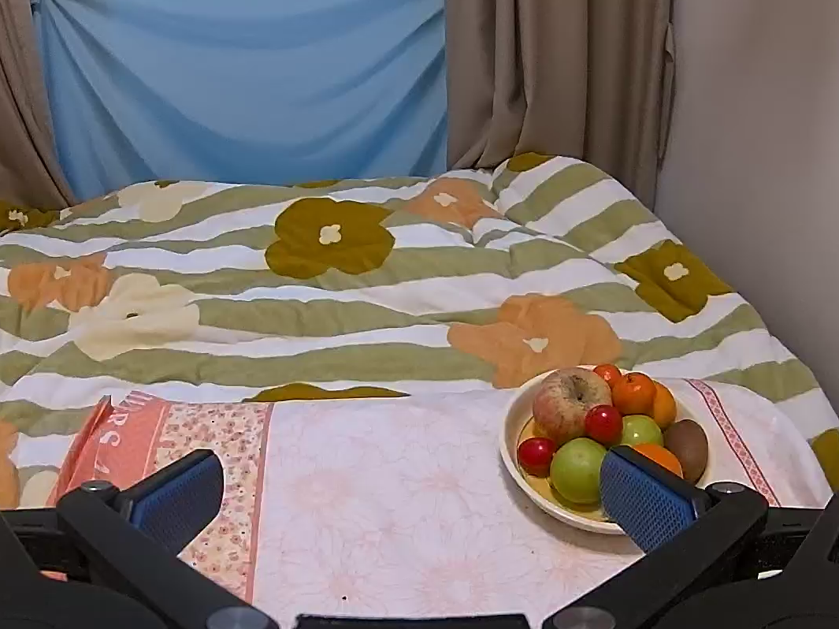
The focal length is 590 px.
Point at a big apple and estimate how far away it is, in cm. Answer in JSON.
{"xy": [570, 406], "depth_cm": 48.2}
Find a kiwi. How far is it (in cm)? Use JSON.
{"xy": [688, 440], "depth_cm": 46.4}
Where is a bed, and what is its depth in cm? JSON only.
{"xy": [280, 286], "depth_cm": 106.2}
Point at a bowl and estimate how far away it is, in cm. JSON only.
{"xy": [547, 501], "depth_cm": 43.2}
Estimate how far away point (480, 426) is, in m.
0.55
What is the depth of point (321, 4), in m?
1.41
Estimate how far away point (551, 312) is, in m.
0.99
